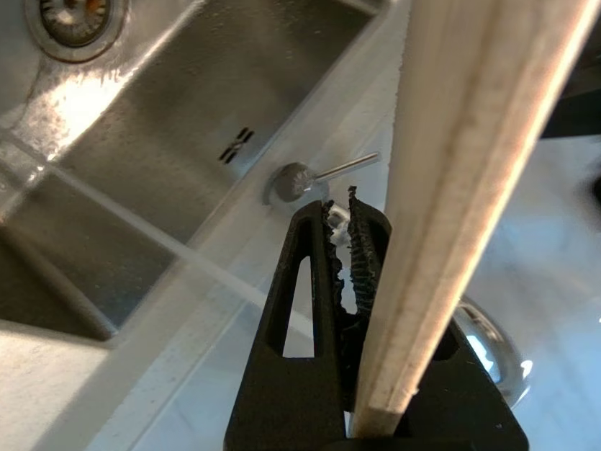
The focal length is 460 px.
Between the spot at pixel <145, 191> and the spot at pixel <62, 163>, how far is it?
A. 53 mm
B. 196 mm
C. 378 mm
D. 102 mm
D. 102 mm

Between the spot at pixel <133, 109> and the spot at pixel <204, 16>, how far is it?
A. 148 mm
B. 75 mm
A. 148 mm

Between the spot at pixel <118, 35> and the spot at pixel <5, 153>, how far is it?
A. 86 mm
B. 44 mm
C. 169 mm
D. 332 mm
C. 169 mm

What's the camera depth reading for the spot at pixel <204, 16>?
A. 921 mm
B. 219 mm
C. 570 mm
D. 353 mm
C. 570 mm

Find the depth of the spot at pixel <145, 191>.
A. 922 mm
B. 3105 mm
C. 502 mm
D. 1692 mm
C. 502 mm

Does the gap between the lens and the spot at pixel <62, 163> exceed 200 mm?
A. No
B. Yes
B. Yes

